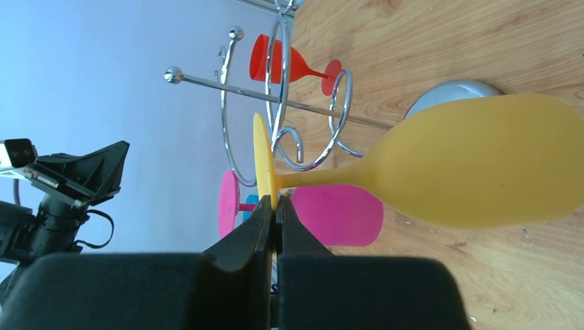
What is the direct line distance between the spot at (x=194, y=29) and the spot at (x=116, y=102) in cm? 28.4 centimeters.
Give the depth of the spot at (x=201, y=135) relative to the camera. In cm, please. 83.4 centimeters.
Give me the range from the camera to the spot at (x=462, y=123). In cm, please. 15.3 centimeters.
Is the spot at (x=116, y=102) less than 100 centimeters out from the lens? Yes.
